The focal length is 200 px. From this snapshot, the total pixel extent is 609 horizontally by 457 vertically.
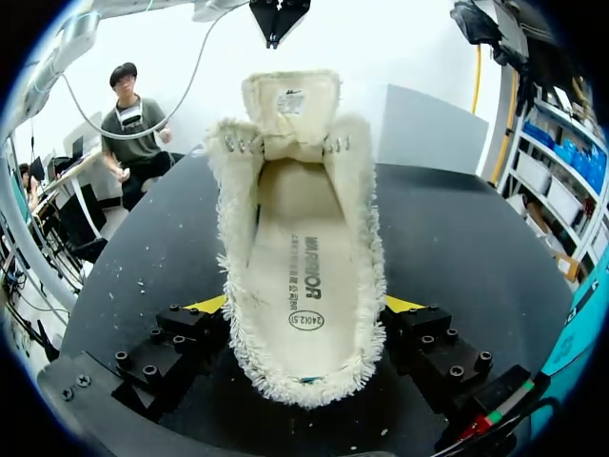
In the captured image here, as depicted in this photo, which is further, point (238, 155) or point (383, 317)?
point (238, 155)

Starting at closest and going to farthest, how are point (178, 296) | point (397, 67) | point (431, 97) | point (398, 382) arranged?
point (398, 382) → point (178, 296) → point (431, 97) → point (397, 67)

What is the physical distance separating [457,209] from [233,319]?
0.288 metres

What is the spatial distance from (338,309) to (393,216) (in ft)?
0.465

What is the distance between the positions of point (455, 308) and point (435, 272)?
0.038 m

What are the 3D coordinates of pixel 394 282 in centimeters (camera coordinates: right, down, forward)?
(6.7, 4.2, 13.6)

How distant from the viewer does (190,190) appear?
0.777 feet

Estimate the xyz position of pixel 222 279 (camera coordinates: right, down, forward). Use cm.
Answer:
(-6.1, 4.0, 13.5)

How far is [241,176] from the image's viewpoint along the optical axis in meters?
0.109

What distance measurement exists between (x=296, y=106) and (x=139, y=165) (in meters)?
1.464

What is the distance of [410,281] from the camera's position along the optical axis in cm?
13.6

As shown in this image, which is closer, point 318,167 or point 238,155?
point 238,155

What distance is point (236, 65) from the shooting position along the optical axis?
1.031 metres

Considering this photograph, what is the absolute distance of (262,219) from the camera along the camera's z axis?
0.144 meters

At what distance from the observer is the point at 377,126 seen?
295 mm

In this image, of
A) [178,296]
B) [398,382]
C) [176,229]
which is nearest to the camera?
[398,382]

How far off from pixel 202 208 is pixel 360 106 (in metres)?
0.351

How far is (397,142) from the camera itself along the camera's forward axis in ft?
0.971

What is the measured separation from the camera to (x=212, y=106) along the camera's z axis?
3.961 ft

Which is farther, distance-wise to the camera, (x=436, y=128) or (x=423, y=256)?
(x=436, y=128)

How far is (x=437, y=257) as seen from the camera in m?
0.154

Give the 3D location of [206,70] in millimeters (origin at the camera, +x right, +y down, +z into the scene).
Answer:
(-717, -1134, 1018)

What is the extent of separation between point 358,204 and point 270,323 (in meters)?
0.069
